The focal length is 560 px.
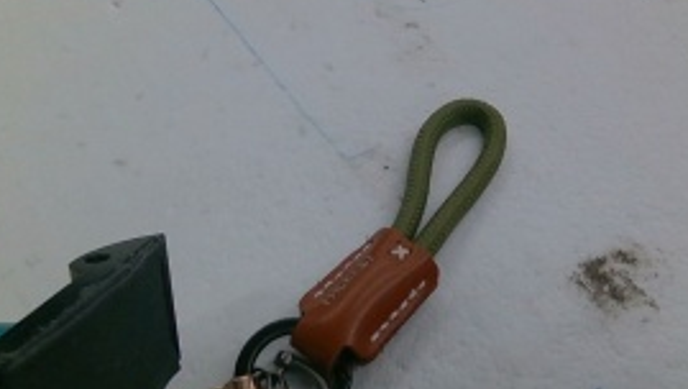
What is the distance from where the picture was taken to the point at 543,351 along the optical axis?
14.3 centimetres

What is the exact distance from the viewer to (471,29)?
0.23m

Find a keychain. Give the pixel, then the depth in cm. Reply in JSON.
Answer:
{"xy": [379, 293], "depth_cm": 13.8}

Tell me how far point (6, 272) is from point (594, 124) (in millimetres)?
194

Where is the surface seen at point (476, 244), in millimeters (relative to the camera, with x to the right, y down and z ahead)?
(40, 15, 164)

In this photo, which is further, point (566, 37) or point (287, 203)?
point (566, 37)

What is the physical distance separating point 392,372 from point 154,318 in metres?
0.07

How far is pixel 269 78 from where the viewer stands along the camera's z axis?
0.21 meters

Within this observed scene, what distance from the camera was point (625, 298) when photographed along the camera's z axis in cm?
15.1

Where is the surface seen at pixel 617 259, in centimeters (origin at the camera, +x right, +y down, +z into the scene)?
(8.2, 1.9, 15.9)

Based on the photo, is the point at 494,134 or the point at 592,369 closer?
the point at 592,369

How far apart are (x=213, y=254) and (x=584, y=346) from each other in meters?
0.11

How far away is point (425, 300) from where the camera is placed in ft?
0.50

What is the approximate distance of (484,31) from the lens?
22.7cm

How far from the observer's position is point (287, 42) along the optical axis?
22.6 cm

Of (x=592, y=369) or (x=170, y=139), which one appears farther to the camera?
(x=170, y=139)

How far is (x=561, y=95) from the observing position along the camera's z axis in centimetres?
20.4

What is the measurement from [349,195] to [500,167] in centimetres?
5.1
